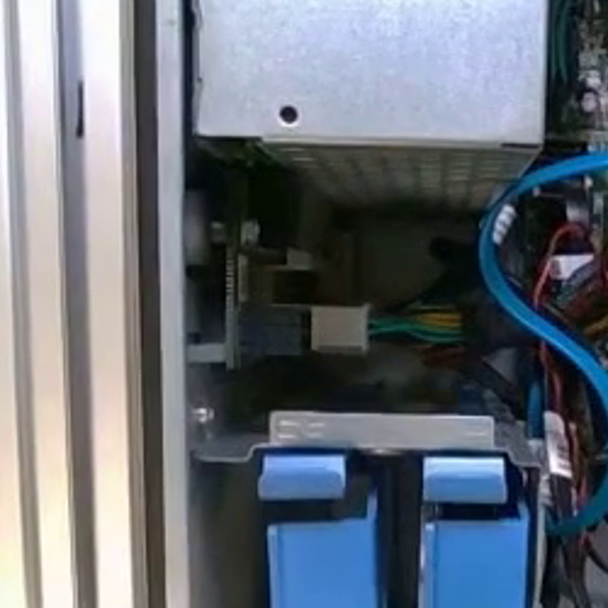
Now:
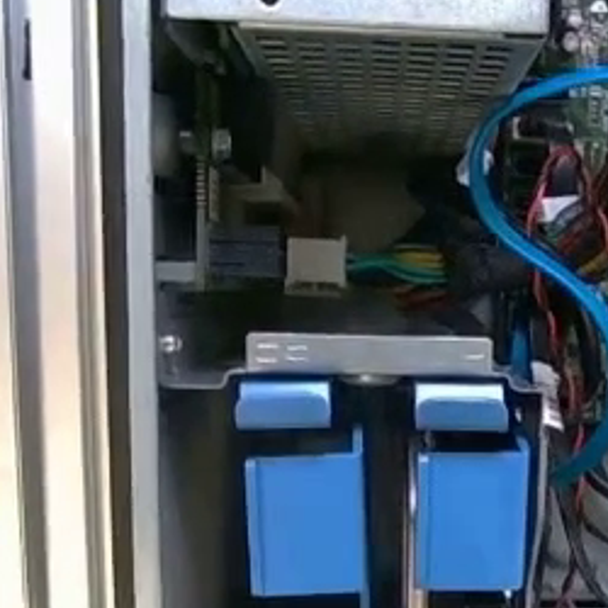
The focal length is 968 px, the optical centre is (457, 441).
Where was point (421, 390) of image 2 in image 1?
[429, 464]
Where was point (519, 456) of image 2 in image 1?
[519, 523]
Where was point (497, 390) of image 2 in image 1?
[498, 464]
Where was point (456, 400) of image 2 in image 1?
[459, 475]
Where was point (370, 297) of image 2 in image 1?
[393, 353]
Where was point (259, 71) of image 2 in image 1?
[284, 164]
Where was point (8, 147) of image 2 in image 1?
[62, 203]
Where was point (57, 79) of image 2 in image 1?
[107, 139]
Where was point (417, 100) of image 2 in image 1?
[433, 180]
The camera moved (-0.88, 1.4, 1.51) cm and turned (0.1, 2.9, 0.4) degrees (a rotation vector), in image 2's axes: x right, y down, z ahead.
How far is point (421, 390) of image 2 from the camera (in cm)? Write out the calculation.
Same point in image 1: (429, 464)
Lens distortion: small
Corrected for the turn = (429, 464) rotated by (-0.1, -2.9, -0.4) degrees = (380, 466)
Parallax in y = 466 − 390 = 76 px
Pixels from centre = 466 − 441 = 25 px
Depth = (focal length × move down − pixels from centre × move ahead) ÷ parallax = (968 × 1.4 − 25 × 1.51) ÷ 76 = (1355.2 − 37.75) ÷ 76 = 1317.45 ÷ 76 = 17.3 cm
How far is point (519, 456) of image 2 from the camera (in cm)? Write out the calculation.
Same point in image 1: (519, 523)
Lens distortion: small
Corrected for the turn = (519, 523) rotated by (-0.1, -2.9, -0.4) degrees = (471, 524)
Parallax in y = 524 − 456 = 68 px
Pixels from centre = 524 − 441 = 83 px
Depth = (focal length × move down − pixels from centre × move ahead) ÷ parallax = (968 × 1.4 − 83 × 1.51) ÷ 68 = (1355.2 − 125.33) ÷ 68 = 1229.87 ÷ 68 = 18.1 cm
